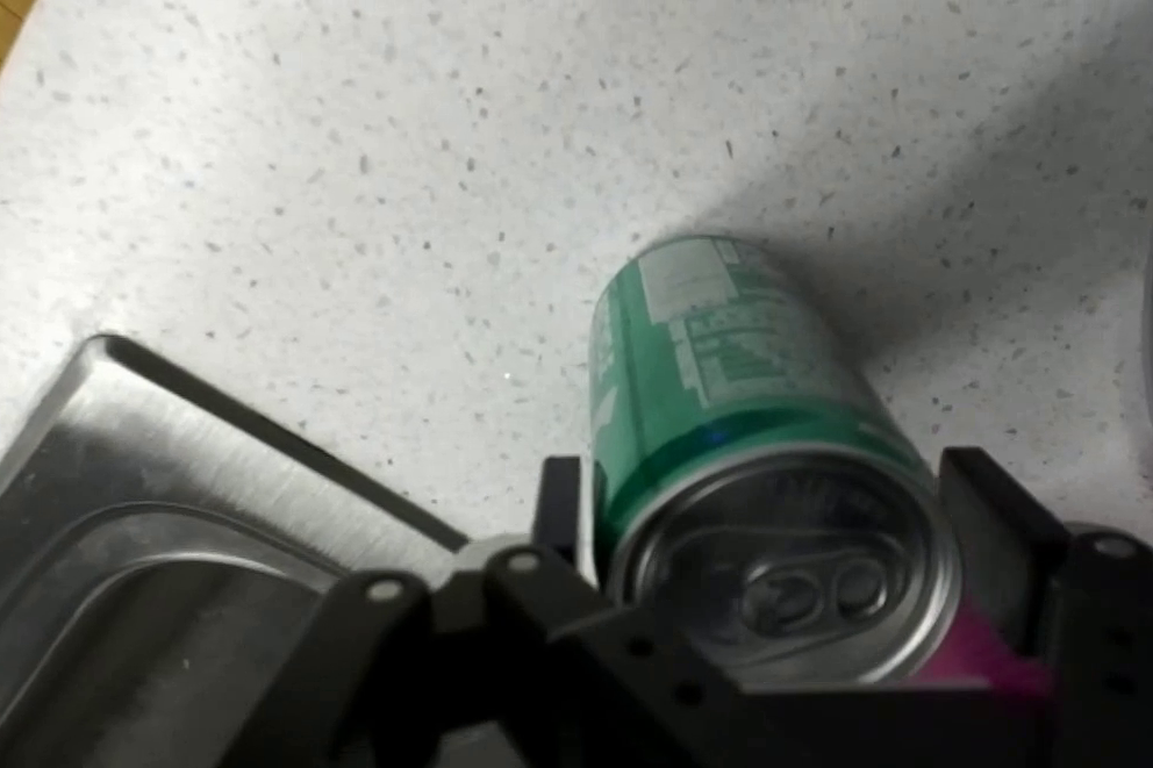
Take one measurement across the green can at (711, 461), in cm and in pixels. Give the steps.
True size ≈ 5.4 cm
Opposite edges: (594, 464), (919, 457)
Size in pixels = √((919 - 594)² + (464 - 457)²) = 325 px
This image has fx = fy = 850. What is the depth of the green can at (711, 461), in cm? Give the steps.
Depth = focal length · true size / size in pixels = 850 · 5.4 / 325 = 14.1 cm
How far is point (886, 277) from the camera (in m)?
0.21
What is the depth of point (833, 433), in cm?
12.8
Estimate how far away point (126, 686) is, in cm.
28.4
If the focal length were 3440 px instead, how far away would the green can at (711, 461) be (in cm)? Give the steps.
Depth = focal length · true size / size in pixels = 3440 · 5.4 / 325 = 57.2 cm
